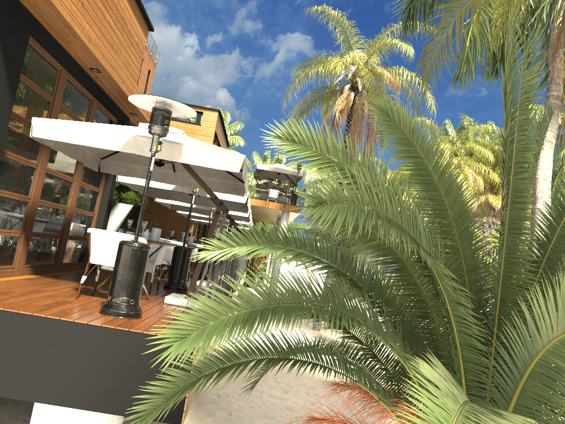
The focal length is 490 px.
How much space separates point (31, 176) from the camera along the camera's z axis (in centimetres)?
633

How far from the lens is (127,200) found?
54.5ft

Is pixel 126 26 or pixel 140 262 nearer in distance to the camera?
pixel 140 262

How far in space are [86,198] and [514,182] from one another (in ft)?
23.3

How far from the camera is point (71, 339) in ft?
13.6

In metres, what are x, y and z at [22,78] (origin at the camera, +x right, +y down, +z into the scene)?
(-3.02, -1.44, 5.68)

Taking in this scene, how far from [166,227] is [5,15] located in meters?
17.8

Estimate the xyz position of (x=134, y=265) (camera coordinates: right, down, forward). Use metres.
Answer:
(-1.42, 0.60, 4.72)

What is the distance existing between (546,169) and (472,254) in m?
7.50

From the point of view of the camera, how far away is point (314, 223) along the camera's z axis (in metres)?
5.67

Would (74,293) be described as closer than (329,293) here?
No

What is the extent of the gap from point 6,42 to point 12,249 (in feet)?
8.48

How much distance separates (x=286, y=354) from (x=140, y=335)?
4.37 feet

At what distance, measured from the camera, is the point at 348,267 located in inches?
168

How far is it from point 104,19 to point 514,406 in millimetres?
7223

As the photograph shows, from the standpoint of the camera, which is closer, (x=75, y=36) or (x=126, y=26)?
(x=75, y=36)

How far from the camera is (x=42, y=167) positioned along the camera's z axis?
654 cm

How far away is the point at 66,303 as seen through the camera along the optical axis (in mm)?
4934

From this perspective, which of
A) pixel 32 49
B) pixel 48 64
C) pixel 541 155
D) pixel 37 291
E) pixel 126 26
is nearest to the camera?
pixel 37 291

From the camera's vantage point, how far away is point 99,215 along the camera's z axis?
907 centimetres

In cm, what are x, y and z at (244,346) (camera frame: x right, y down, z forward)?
(-29, 109, 371)

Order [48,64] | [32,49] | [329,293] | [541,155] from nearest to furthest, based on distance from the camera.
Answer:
[329,293] < [32,49] < [48,64] < [541,155]

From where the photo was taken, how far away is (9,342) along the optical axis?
4.11m
